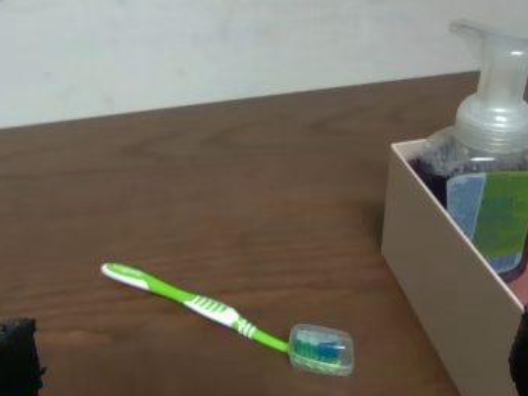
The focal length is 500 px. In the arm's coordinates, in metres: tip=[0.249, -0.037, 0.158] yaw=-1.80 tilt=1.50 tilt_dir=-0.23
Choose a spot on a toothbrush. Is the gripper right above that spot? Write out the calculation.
Toothbrush: at (317, 347)
Where the gripper would land: below the image
Gap right in the image ≈ 0.026 m
Gap up in the image ≈ 0.123 m
Image right, in the arm's axes = (cos(yaw), sin(yaw)) = (cos(-1.80), sin(-1.80)) = (-0.227, -0.974)
Image up, in the arm's axes = (-sin(yaw), cos(yaw)) = (0.974, -0.227)
Move = gap right × image right + gap up × image up = 0.026 × (-0.227, -0.974) + 0.123 × (0.974, -0.227) = (0.114, -0.053) m
Target = tip + move = (0.249, -0.037) + (0.114, -0.053) = (0.363, -0.090) m
Length of the move = √(0.114² + (-0.053)²) = 0.126 m
Lined up (within 0.02 m)? 0.126 ≥ 0.02, so no
